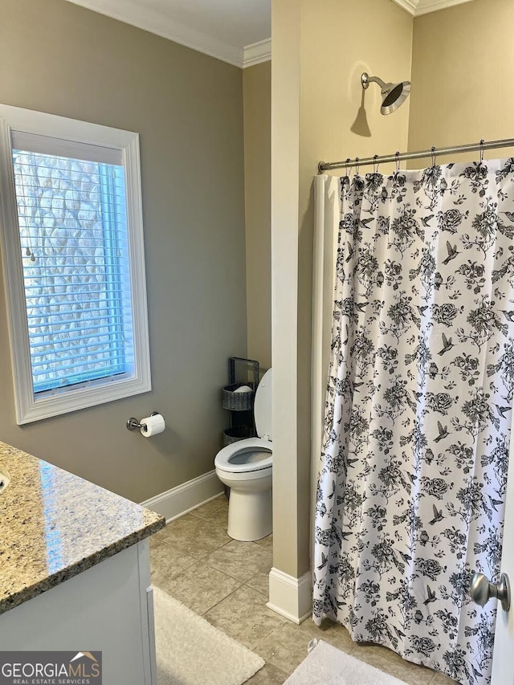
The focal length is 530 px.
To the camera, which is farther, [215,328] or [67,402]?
[215,328]

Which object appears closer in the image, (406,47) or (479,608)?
(479,608)

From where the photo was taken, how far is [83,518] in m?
1.32

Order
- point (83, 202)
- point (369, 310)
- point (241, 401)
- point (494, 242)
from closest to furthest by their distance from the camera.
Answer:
point (494, 242)
point (369, 310)
point (83, 202)
point (241, 401)

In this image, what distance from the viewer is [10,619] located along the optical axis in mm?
1076

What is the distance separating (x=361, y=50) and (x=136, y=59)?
113cm

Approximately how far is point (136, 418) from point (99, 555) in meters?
1.70

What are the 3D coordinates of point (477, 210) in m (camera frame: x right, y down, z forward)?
(0.72, -0.43, 1.72)

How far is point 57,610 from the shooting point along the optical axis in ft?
3.80

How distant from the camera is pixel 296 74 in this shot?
6.37ft

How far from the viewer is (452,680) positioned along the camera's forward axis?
6.41ft

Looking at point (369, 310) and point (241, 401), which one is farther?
point (241, 401)

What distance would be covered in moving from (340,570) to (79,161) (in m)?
2.16

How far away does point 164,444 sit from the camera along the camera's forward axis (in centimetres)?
303

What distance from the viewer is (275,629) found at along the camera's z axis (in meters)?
2.22

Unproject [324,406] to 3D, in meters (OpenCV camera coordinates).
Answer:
(0.27, 0.26, 2.16)

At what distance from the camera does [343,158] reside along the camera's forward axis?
2205mm

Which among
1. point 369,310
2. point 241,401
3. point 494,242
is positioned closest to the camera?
point 494,242

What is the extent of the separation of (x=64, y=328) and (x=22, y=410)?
1.39ft

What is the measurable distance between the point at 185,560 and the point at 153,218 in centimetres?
180

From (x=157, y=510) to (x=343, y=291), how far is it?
5.83 ft

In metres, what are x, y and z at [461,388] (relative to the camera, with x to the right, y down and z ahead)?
(0.70, 0.16, 1.80)

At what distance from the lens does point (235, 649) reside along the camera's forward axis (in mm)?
2109
